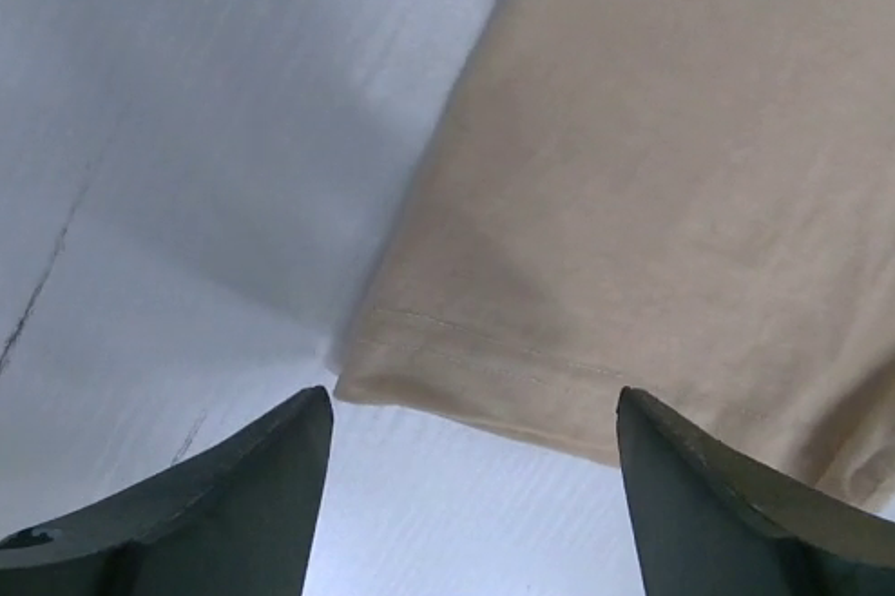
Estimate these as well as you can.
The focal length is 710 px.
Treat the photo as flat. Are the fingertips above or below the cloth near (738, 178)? below
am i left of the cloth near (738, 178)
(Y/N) Y
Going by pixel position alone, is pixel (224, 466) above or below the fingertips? below
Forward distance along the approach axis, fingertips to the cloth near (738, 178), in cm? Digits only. 5.5
